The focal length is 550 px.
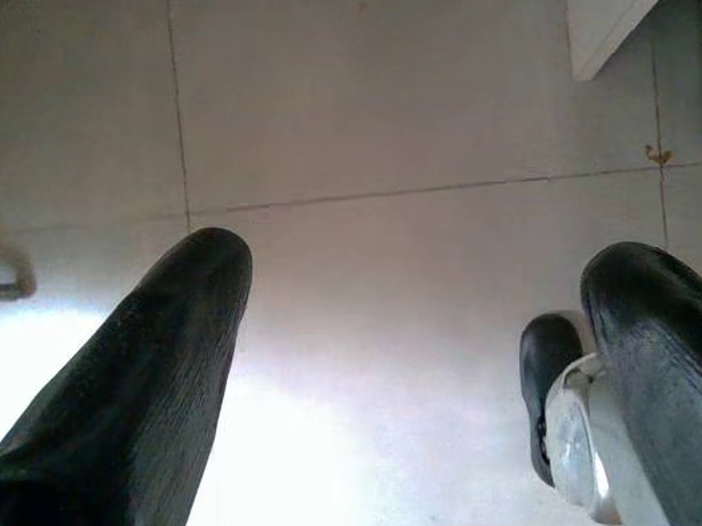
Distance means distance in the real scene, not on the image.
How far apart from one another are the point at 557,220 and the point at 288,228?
1.049ft

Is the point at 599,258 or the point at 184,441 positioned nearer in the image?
the point at 184,441

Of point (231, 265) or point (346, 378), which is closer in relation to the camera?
point (231, 265)

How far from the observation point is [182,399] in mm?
70

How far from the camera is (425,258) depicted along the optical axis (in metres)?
0.642

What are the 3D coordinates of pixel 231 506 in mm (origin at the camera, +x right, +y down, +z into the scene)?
(-153, 314, 720)

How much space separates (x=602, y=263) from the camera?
0.096m

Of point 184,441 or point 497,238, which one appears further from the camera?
point 497,238

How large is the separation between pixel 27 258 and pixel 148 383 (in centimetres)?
83.6

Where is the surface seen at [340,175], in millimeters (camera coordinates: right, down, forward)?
(-12, -106, 659)

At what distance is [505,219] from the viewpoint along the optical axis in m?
0.621

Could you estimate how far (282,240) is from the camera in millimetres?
680

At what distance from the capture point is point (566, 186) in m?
0.606

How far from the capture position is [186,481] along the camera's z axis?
75 millimetres

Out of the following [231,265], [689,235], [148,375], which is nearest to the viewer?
[148,375]

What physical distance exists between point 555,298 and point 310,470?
0.368m

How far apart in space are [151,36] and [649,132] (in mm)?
631

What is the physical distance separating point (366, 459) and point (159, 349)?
650 millimetres

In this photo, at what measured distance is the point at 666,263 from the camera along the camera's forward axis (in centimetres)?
8.5

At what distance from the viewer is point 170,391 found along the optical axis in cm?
6.7

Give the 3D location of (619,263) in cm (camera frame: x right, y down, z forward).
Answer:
(4.6, 0.0, 9.1)

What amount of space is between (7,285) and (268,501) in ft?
1.556

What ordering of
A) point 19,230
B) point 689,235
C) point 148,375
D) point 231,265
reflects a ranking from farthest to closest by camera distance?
point 19,230
point 689,235
point 231,265
point 148,375
